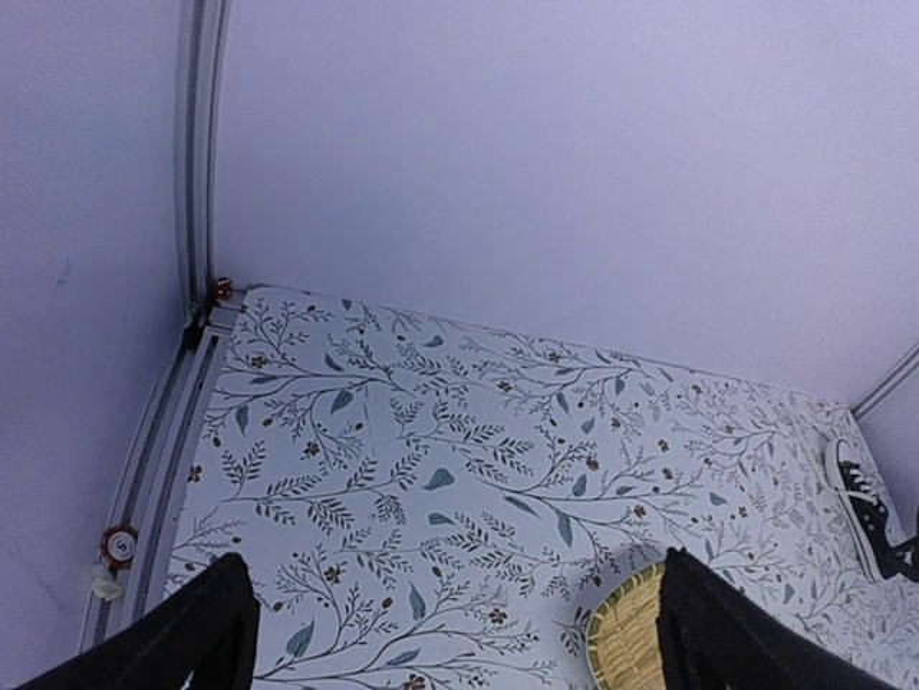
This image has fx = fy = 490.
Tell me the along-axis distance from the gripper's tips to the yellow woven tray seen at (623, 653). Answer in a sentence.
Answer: The yellow woven tray seen at (623, 653) lies ahead of the gripper tips, along the gripper axis, by 5.4 inches.
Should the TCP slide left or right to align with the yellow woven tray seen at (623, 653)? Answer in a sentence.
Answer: The side of the gripper that the yellow woven tray seen at (623, 653) is on is the right.
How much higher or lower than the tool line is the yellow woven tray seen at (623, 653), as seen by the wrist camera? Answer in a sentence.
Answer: In the wrist camera image, the vertical offset of the yellow woven tray seen at (623, 653) from the gripper's pointing line is 12.3 inches down.
